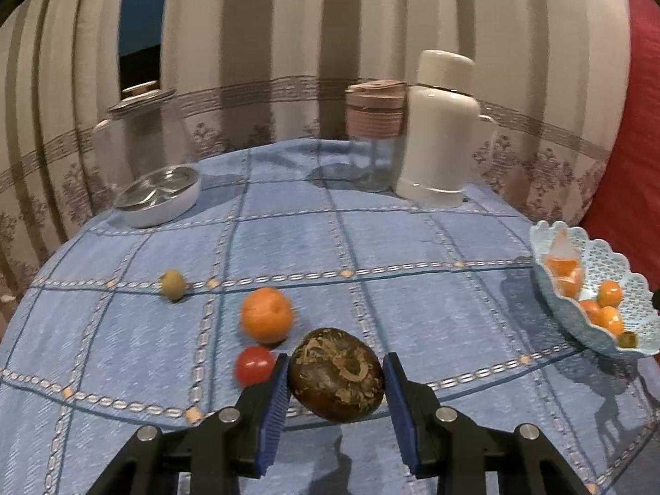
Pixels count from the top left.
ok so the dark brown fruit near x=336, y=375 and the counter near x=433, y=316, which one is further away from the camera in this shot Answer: The counter
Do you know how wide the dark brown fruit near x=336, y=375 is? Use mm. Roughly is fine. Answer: 42 mm
